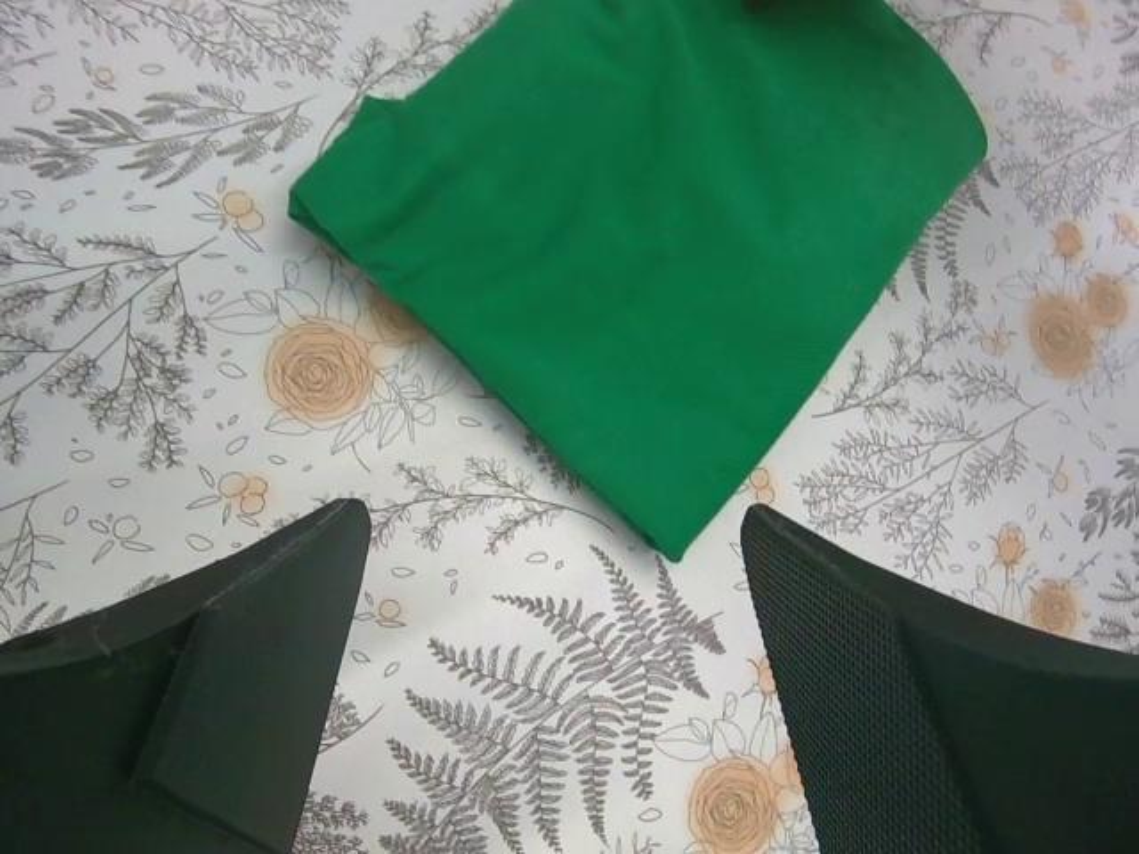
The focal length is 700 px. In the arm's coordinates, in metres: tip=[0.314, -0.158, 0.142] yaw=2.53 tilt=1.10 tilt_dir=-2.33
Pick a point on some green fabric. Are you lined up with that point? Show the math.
Green fabric: at (643, 205)
Where the gripper would land, going straight down: (463, 542)
Offset right in the picture ≈ 0.066 m
Offset up in the picture ≈ 0.138 m
Picture right, in the arm's axes = (cos(yaw), sin(yaw)) = (cos(2.53), sin(2.53)) = (-0.819, 0.574)
Picture up, in the arm's axes = (-sin(yaw), cos(yaw)) = (-0.574, -0.819)
Move = offset right · picture right + offset up · picture up = 0.066 · (-0.819, 0.574) + 0.138 · (-0.574, -0.819) = (-0.133, -0.075) m
Goal = tip + move = (0.314, -0.158) + (-0.133, -0.075) = (0.181, -0.233) m
Distance to move = √((-0.133)² + (-0.075)²) = 0.153 m
Lined up (within 0.02 m)? 0.153 ≥ 0.02, so no
